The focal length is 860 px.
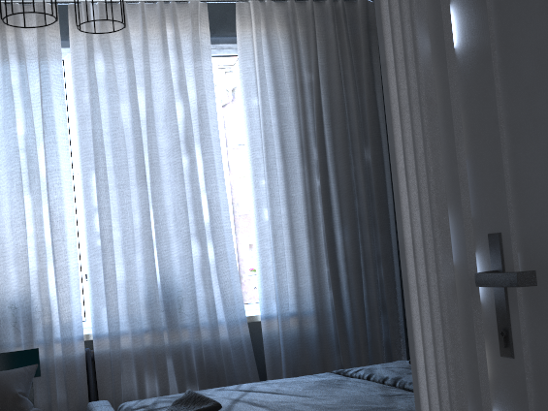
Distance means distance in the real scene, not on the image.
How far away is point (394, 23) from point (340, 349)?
3902 mm

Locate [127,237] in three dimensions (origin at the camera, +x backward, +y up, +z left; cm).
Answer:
(-499, -19, 85)

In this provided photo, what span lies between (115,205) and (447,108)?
3.71 metres

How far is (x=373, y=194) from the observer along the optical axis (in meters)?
5.49

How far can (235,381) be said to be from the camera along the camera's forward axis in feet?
16.8

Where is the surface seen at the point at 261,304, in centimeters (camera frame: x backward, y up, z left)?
(-523, -61, 8)

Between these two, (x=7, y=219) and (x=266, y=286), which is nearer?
(x=7, y=219)

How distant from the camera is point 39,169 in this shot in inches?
195

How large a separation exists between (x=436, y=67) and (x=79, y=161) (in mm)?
3723

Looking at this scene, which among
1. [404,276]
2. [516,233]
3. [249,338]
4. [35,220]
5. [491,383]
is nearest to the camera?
[516,233]

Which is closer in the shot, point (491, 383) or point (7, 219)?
point (491, 383)

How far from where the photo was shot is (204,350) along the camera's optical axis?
5063mm

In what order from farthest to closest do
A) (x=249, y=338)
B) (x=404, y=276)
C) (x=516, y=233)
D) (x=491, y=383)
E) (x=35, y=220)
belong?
(x=249, y=338) > (x=35, y=220) > (x=404, y=276) > (x=491, y=383) > (x=516, y=233)

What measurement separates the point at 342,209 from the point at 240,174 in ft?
2.47

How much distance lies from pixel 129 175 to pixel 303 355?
1.51 meters

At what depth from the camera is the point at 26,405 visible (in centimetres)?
448

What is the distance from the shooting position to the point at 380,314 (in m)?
5.38

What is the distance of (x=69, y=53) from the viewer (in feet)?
17.8

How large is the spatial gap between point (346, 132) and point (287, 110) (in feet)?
1.32

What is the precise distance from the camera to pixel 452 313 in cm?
156

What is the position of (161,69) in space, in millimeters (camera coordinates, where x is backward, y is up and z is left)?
(-5177, 818, 676)

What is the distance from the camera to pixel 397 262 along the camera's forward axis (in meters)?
5.51

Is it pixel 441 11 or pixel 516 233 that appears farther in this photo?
pixel 441 11
